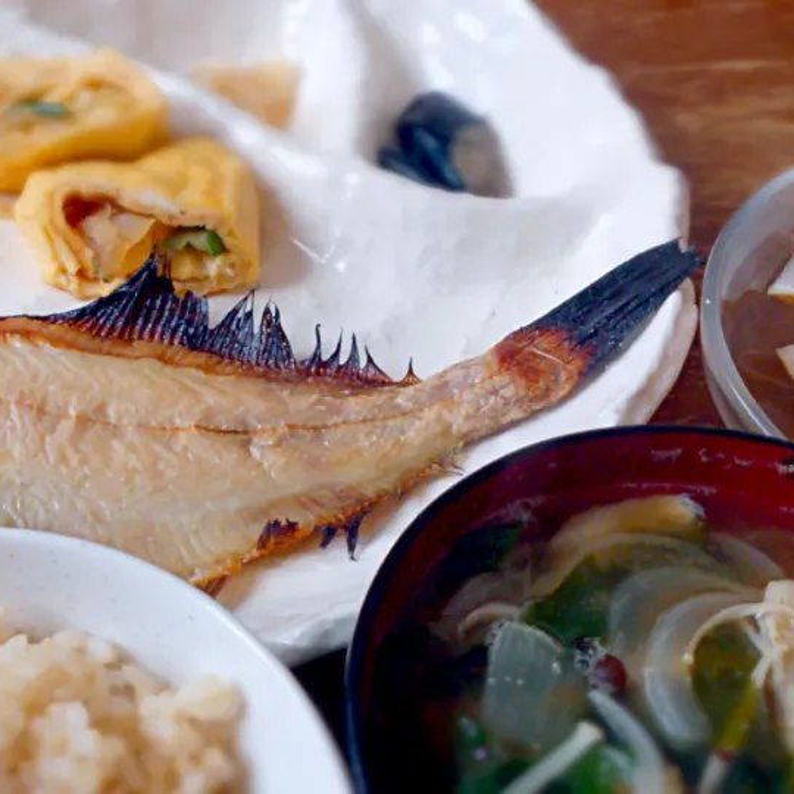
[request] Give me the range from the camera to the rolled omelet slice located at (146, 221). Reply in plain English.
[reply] Somewhere near 0.319 meters.
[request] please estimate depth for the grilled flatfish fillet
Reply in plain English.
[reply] It's 0.272 meters away.
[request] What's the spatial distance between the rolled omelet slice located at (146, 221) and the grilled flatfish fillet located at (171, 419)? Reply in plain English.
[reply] The distance is about 0.063 meters.
